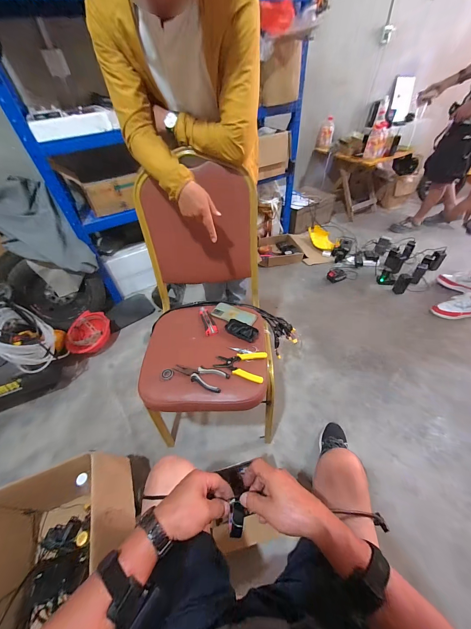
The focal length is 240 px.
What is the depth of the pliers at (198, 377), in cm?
68.2
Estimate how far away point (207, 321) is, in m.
0.828
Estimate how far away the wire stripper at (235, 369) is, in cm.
69.6
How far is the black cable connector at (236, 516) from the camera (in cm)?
39.6
